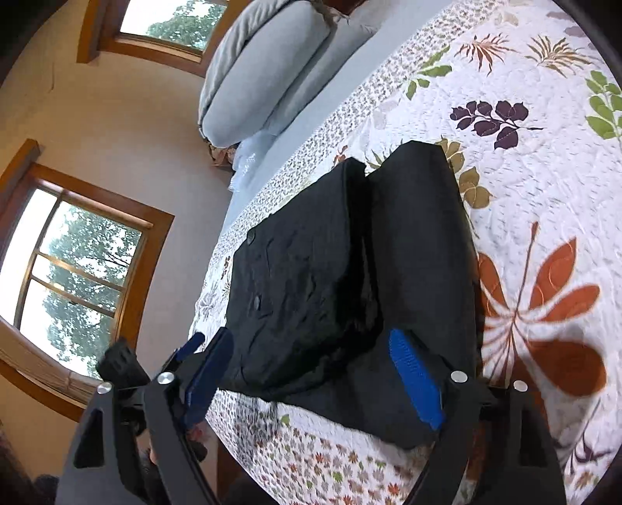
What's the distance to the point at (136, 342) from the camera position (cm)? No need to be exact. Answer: 125cm
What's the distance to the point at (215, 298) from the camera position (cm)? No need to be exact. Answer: 80cm
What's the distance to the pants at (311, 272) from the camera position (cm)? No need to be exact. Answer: 19cm
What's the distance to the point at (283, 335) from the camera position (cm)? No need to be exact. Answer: 20cm
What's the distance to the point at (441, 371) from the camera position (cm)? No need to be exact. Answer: 7cm
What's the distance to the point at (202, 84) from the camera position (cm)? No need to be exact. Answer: 155cm
